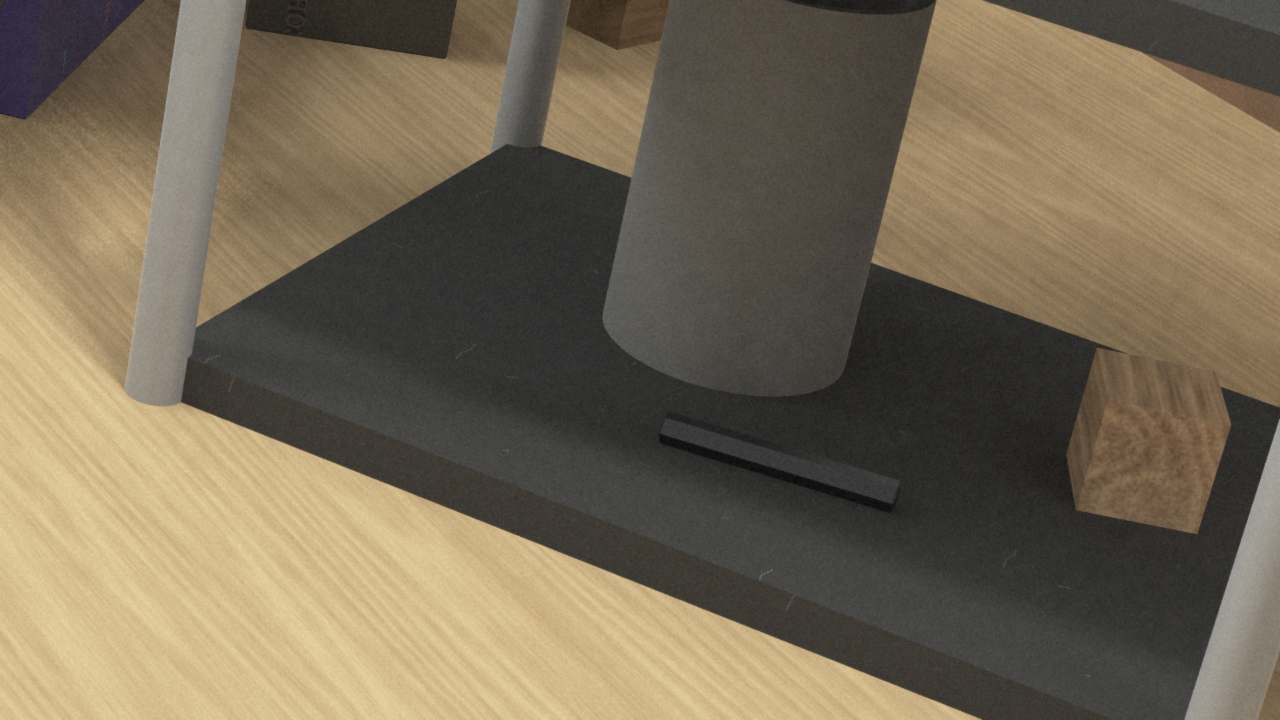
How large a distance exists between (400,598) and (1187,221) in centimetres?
43.6

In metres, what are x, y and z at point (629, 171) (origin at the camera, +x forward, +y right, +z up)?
(1.046, -0.003, 0.062)

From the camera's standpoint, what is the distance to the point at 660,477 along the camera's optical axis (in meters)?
0.82

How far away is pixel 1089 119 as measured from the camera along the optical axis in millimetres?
1186

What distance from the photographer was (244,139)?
3.299 ft

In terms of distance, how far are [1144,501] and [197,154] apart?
26.7cm

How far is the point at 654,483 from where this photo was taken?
2.683 ft

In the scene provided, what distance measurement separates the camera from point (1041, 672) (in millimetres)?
768

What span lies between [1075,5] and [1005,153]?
434 millimetres

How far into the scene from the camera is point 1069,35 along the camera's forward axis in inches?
50.17

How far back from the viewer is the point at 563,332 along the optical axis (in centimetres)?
89.0

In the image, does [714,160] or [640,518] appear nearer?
[640,518]

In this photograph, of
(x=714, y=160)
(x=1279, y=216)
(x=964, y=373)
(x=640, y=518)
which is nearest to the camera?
(x=640, y=518)

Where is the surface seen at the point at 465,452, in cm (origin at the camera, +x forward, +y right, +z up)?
(81.2, -4.5, -2.4)

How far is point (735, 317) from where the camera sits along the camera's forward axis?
867 millimetres

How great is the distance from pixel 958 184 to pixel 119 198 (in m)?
0.30
